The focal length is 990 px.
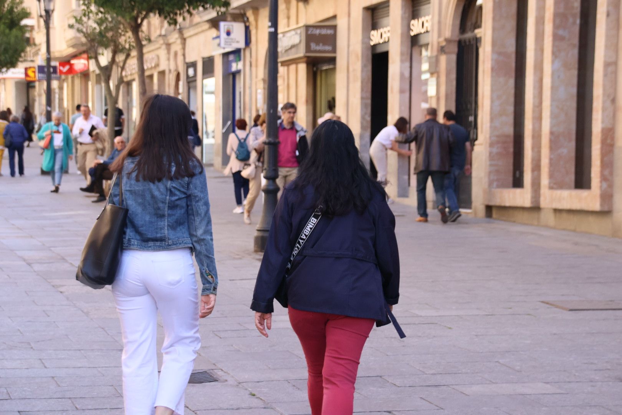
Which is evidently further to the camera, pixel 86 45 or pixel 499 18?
pixel 86 45

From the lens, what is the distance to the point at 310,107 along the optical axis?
81.2 feet

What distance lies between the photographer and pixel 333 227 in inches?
159

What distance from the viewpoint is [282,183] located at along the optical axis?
14.2m

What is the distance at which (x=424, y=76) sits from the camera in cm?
1903

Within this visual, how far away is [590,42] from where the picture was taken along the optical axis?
14352 mm

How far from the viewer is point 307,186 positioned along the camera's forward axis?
4.08 metres

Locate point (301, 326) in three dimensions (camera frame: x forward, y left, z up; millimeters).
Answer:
(4109, 41, -496)

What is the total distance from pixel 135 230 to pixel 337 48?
1877 centimetres

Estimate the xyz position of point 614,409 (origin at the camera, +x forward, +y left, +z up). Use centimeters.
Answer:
(513, -157, -105)

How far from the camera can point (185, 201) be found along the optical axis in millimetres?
4262

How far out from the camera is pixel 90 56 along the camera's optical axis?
34.6 meters

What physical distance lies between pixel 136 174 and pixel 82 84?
54.7m

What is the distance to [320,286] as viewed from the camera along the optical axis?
3.99m

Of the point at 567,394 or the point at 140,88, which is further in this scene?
the point at 140,88

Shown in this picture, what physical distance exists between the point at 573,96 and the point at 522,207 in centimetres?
202

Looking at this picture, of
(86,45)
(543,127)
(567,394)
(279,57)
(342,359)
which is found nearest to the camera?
(342,359)

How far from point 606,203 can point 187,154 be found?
33.1ft

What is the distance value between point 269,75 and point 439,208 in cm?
479

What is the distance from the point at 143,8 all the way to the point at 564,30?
1158cm

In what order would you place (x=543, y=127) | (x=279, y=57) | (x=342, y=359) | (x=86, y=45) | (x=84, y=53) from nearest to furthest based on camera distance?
(x=342, y=359) < (x=543, y=127) < (x=279, y=57) < (x=86, y=45) < (x=84, y=53)

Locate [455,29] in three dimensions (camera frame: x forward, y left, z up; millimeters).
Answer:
(17469, -2555, 3145)

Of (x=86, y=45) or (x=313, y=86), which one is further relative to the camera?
(x=86, y=45)
